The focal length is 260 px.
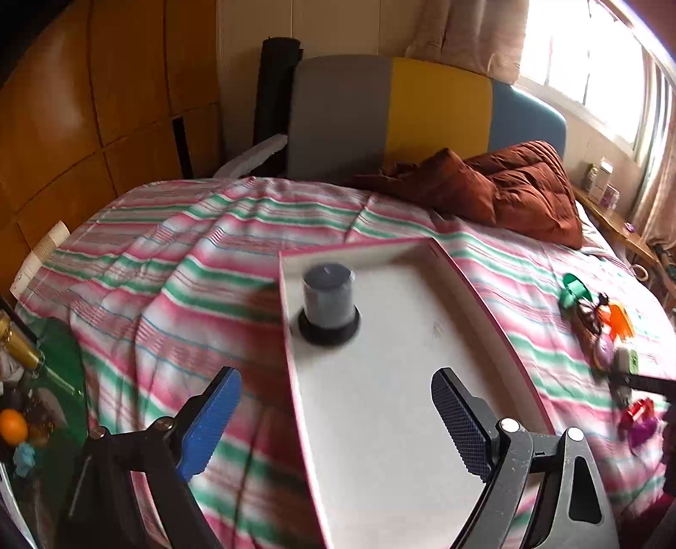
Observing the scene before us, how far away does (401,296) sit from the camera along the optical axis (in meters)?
0.274

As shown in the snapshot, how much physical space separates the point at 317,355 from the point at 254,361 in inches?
2.29

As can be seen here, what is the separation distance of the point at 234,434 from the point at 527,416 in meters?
0.245

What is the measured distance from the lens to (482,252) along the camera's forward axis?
34.4 cm

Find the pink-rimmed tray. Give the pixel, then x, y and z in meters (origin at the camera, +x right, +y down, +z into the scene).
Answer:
(472, 295), at (0.138, 0.019, 0.244)

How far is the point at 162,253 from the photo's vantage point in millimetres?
336

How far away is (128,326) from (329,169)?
2.958ft

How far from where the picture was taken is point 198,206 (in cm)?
41.3

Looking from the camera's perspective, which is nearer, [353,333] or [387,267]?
[353,333]

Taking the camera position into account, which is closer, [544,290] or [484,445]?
[484,445]

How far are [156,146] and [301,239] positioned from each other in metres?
0.930

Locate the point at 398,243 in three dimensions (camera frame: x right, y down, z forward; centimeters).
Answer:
(7.2, -3.8, 30.7)

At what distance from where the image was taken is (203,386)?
7.55 inches

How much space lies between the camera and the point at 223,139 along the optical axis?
119.2 centimetres

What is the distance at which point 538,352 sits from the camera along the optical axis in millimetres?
221

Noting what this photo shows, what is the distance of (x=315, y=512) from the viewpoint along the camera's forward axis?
105 mm

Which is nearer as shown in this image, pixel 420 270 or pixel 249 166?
pixel 420 270

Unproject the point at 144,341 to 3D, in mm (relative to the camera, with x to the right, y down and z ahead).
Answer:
(-203, 66, 212)
